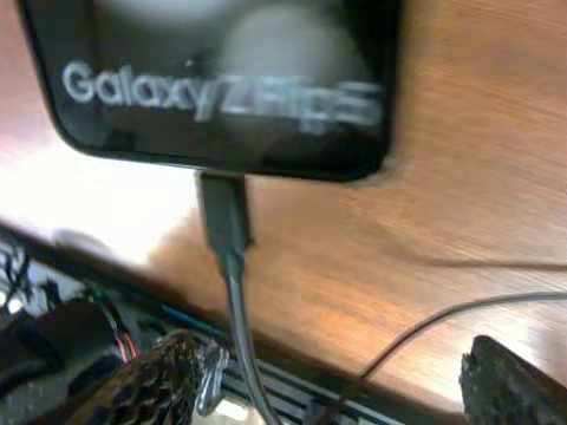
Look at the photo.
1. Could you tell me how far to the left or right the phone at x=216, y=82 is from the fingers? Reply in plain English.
The sideways correction needed to align the end effector with the phone at x=216, y=82 is 0.8 inches to the left.
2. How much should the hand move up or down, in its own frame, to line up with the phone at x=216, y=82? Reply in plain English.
For the arm to point straight at the phone at x=216, y=82, its up/down shift in the gripper's own frame is 2.5 inches up.
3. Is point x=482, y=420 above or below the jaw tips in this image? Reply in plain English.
In the image, point x=482, y=420 is below the jaw tips.
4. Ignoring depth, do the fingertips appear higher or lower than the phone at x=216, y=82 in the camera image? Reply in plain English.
The fingertips are lower in the camera image.
